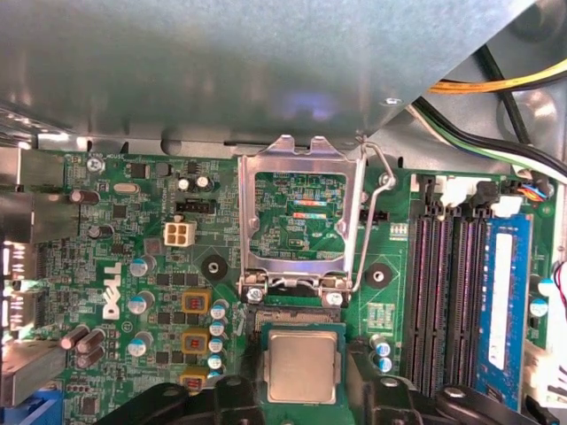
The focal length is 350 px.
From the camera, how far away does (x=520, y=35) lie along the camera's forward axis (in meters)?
0.169

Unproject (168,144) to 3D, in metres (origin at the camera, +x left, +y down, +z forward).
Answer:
(0.055, -0.035, 0.169)

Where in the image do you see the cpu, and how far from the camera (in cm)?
[300, 364], 15.0 cm

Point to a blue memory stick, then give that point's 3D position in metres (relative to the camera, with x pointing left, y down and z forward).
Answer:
(500,293), at (-0.088, 0.031, 0.140)

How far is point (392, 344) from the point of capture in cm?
16.0

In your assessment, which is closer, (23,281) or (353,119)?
(353,119)

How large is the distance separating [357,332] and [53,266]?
142mm

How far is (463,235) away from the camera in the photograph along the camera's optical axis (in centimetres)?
15.2

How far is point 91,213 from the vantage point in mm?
159

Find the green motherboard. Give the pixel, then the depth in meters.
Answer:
(115,213), 0.159 meters

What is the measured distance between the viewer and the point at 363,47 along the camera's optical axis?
6.1 centimetres

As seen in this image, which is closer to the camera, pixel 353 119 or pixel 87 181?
pixel 353 119

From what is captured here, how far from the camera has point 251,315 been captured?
15.7 cm

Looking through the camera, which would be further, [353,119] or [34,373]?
[34,373]

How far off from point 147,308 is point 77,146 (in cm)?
8.5

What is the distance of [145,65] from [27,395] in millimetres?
137

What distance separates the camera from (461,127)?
0.553 ft

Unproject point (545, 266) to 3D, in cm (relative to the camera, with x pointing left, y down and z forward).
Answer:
(-12.1, 2.2, 16.0)

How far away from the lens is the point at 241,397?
0.098 m

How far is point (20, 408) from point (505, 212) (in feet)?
0.717
